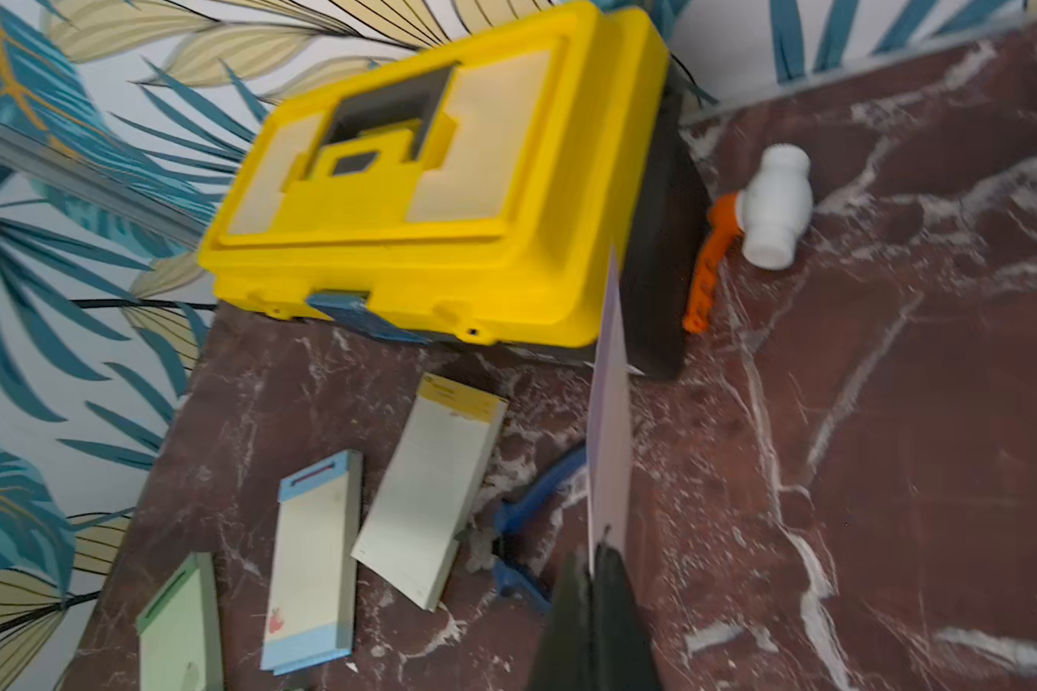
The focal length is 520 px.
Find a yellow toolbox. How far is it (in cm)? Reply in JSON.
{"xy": [429, 209], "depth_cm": 26.1}
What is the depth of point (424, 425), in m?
0.434
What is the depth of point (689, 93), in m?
0.446
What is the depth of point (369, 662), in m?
0.387
